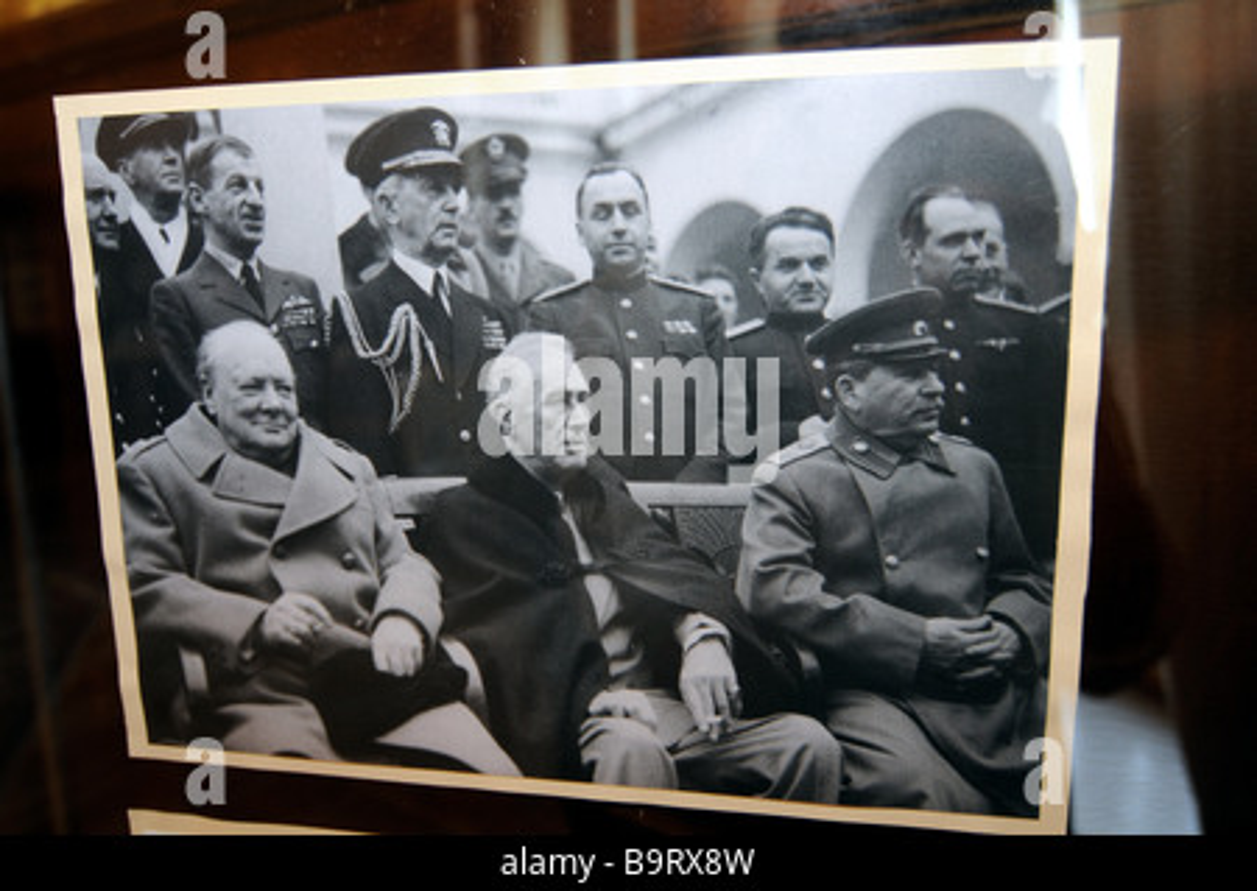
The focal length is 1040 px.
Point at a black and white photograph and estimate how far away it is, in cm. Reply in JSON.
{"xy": [610, 425], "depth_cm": 25.9}
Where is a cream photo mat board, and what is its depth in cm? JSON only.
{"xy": [694, 182], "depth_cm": 24.8}
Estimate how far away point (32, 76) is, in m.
0.272
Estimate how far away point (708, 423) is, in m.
0.256
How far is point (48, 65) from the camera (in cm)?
27.1
